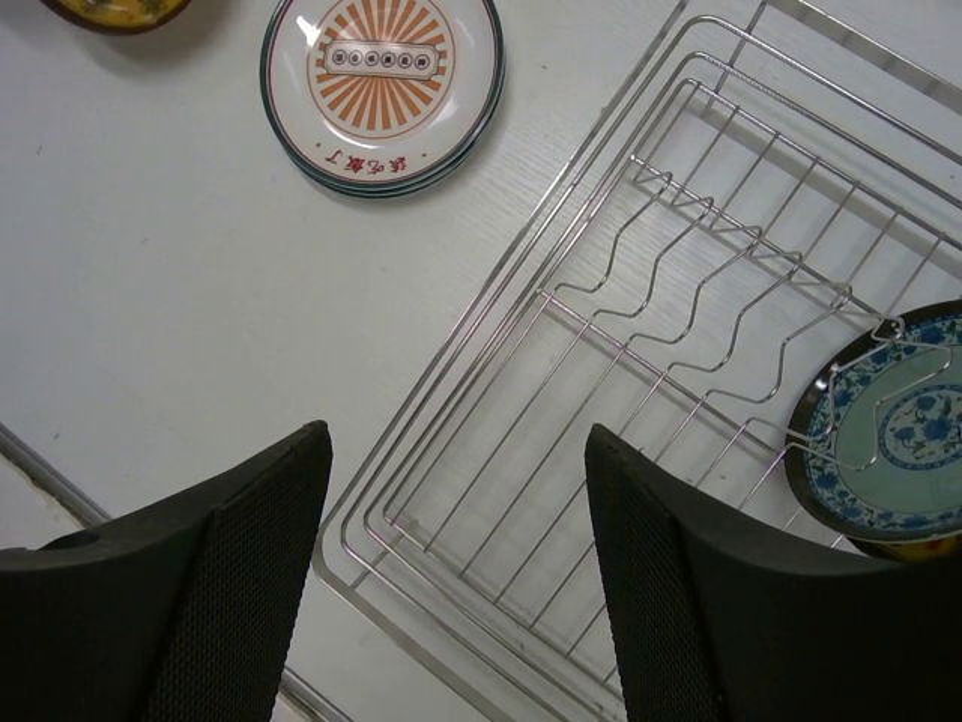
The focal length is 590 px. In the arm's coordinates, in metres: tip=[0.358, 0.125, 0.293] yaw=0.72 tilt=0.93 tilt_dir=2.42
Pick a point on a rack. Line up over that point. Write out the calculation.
Rack: pixel (753, 214)
Spot straight below the gripper: (535, 404)
Error right in the picture: about 0.149 m
Error up in the picture: about 0.133 m
Picture right, in the arm's axes = (cos(yaw), sin(yaw)) = (cos(0.72), sin(0.72)) = (0.752, 0.659)
Picture up, in the arm's axes = (-sin(yaw), cos(yaw)) = (-0.659, 0.752)
Move = error right * picture right + error up * picture up = 0.149 * (0.752, 0.659) + 0.133 * (-0.659, 0.752) = (0.024, 0.198) m
New position = tip + move = (0.358, 0.125) + (0.024, 0.198) = (0.382, 0.323) m
Length of the move = sqrt(0.024^2 + 0.198^2) = 0.199 m
Lined up to begin with (within 0.02 m)? 0.199 >= 0.02, so no
